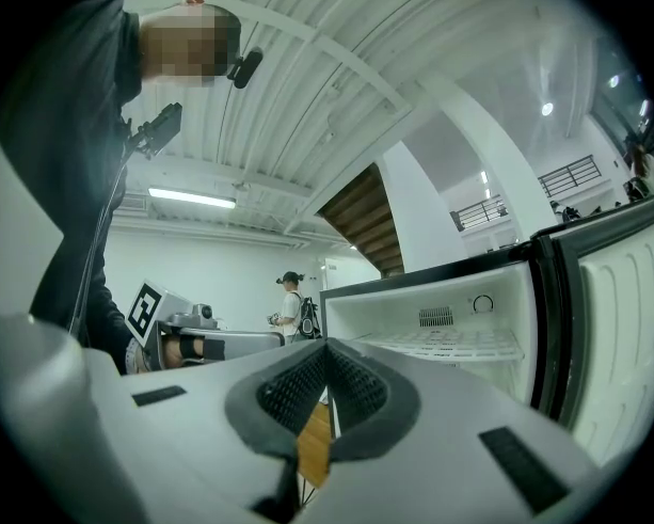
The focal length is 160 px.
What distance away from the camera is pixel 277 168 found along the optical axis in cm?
197.6

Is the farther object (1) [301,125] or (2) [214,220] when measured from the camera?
(2) [214,220]

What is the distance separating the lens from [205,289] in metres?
2.629

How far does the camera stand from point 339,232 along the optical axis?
3.031 meters

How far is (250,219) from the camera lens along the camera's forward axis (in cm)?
306.7

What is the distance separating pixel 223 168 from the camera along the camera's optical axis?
5.649 ft

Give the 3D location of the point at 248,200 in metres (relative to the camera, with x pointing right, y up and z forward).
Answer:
(-1.353, 1.066, 2.515)

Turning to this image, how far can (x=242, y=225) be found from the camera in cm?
321.8

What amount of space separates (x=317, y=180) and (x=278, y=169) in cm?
60.7

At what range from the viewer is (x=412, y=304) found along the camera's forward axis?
0.428 m

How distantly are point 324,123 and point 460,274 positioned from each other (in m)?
1.972

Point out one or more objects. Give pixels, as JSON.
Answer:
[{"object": "shelf", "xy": [455, 343]}]

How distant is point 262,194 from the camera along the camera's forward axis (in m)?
2.444

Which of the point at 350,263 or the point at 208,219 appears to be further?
the point at 350,263

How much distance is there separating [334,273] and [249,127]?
364.7 cm

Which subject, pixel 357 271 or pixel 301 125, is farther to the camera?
pixel 357 271

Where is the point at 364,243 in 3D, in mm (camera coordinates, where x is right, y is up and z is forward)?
(737, 359, 3132)

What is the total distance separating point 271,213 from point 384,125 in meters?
2.194
